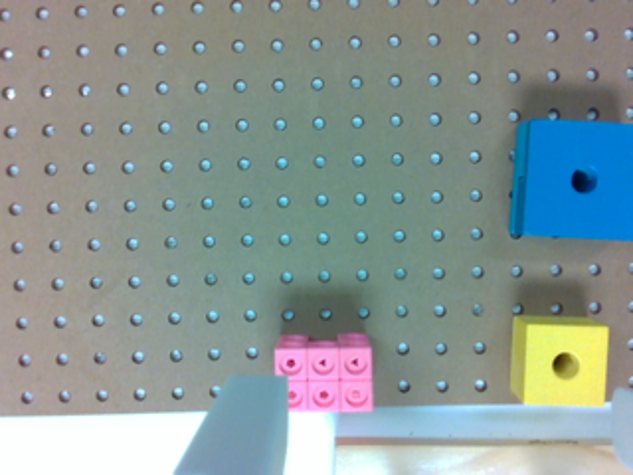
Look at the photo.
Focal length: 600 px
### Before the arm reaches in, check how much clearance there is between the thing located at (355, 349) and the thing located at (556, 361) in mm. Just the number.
93

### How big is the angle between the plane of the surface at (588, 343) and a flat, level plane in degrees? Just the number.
10

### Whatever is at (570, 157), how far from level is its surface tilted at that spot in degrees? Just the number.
3

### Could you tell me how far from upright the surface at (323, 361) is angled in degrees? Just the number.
89

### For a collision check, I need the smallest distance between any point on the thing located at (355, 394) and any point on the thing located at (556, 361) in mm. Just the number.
91

